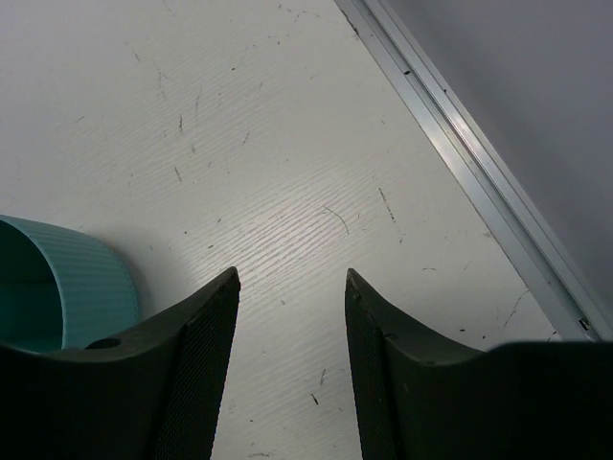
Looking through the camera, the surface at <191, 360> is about 8.9 cm away.
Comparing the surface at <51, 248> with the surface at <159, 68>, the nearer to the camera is the surface at <51, 248>.
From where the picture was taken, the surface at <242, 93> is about 31.5 cm away.
